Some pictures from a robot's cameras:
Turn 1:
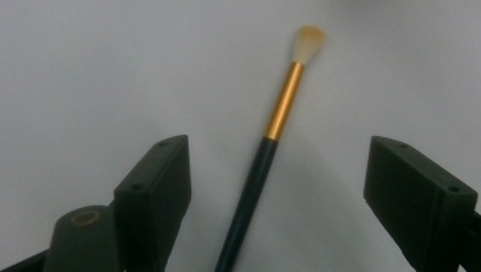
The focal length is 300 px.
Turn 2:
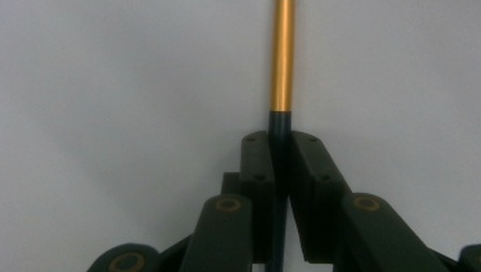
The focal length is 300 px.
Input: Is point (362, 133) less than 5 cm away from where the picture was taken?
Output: no
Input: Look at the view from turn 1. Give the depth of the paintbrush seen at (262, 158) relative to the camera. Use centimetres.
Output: 13.1 cm
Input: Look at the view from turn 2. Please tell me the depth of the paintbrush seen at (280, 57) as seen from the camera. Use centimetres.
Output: 10.3 cm
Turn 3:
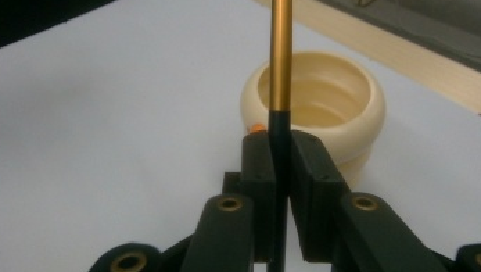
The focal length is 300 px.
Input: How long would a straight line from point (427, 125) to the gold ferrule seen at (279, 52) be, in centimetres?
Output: 28.7 cm
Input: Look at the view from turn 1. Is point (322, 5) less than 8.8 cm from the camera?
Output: no
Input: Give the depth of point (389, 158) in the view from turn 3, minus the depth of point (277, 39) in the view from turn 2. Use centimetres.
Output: 18.1 cm
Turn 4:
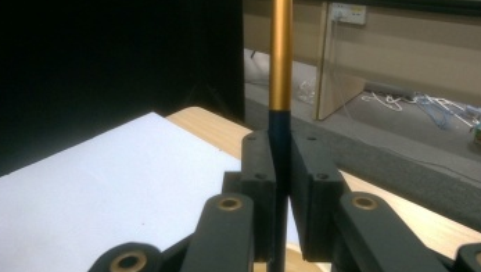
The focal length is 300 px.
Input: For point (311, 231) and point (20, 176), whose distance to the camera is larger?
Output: point (20, 176)
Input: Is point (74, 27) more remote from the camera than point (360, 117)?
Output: no
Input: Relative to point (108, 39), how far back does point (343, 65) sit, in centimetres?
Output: 76.0 cm
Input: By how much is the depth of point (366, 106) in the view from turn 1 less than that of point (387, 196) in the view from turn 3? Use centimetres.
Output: 12.0 cm
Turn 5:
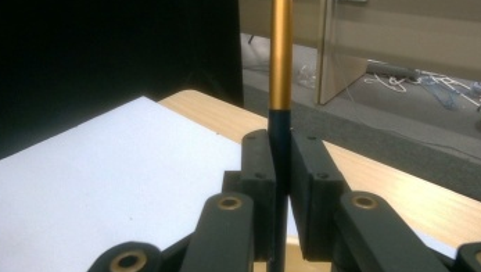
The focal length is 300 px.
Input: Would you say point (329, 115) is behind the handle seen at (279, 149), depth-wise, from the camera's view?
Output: yes
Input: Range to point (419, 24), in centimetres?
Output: 126.5 cm
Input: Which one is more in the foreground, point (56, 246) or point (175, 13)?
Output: point (56, 246)
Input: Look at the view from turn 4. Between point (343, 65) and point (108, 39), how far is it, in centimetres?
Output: 119.4 cm
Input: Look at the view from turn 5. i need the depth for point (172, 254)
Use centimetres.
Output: 6.2 cm
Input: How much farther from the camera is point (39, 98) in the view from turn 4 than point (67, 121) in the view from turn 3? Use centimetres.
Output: 38.9 cm
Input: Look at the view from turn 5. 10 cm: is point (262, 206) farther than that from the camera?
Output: no
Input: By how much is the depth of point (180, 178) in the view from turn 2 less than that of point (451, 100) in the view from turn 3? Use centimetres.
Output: 20.3 cm
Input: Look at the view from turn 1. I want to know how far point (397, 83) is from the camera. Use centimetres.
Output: 14.1 cm
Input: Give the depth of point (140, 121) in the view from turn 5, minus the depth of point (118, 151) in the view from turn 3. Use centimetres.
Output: 15.3 cm
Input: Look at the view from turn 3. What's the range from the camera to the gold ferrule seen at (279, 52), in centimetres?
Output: 8.2 cm
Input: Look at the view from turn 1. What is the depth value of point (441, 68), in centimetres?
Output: 14.2 cm
